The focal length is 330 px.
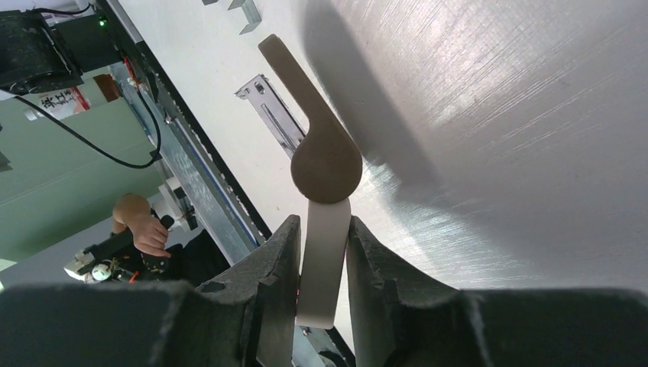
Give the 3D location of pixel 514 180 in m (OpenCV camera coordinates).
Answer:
(0.052, -0.001, 0.090)

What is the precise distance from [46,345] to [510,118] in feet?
0.31

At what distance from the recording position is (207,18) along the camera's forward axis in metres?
0.20

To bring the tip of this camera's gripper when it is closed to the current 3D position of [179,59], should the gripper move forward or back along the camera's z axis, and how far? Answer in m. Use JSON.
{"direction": "forward", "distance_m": 0.147}

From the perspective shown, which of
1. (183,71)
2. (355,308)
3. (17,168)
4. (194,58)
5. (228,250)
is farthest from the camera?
(17,168)

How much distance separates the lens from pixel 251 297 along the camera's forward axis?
2.42 inches

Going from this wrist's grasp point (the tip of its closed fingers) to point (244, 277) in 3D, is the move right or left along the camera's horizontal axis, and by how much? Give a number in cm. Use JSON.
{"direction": "left", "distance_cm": 1.8}

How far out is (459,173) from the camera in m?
0.10

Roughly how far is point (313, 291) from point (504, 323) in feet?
0.30

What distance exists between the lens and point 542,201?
8.7 cm

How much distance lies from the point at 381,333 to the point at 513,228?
0.06 metres

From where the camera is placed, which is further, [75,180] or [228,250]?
[75,180]

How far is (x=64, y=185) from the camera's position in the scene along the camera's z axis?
5.818 ft

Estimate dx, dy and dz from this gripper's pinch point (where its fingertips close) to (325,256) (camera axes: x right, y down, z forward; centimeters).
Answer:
(0.2, 0.9, -3.2)

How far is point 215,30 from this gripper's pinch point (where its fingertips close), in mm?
140

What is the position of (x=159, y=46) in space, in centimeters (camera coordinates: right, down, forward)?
(-17.0, -13.9, 33.0)

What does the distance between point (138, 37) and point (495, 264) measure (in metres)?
0.45

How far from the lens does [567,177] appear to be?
0.08 metres

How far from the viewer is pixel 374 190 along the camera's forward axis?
14.9 cm

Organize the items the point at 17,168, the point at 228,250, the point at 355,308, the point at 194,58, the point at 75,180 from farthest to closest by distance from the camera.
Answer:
the point at 75,180, the point at 17,168, the point at 228,250, the point at 194,58, the point at 355,308

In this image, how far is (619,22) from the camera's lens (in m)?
0.06

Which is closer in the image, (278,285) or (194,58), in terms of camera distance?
(278,285)

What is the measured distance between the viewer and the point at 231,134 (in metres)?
0.28

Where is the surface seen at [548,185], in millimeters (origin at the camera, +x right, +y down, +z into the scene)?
(57, 0, 83)

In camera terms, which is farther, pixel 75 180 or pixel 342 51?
pixel 75 180

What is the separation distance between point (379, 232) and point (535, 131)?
3.78 inches

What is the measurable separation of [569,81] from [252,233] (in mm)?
396
